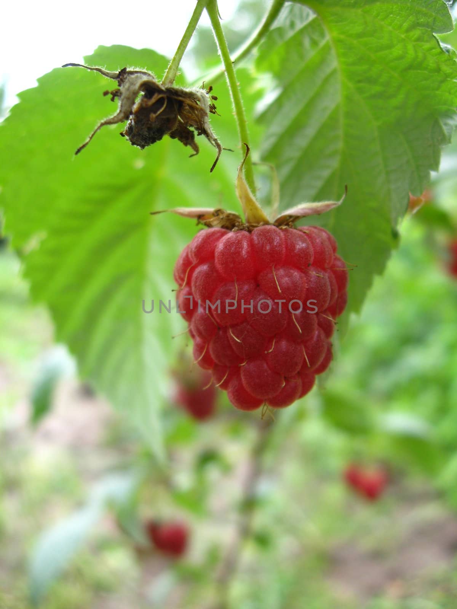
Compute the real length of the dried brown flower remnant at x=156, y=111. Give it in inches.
Maybe 0.8in.
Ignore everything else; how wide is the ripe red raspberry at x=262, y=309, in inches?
I'd say 0.8in.
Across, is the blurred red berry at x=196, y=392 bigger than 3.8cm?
No
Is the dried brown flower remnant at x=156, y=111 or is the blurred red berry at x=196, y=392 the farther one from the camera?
It would be the blurred red berry.
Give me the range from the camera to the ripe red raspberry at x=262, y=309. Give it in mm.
Close to 91mm.
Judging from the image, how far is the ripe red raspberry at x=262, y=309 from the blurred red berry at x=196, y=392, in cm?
Roughly 13.4cm in a straight line.
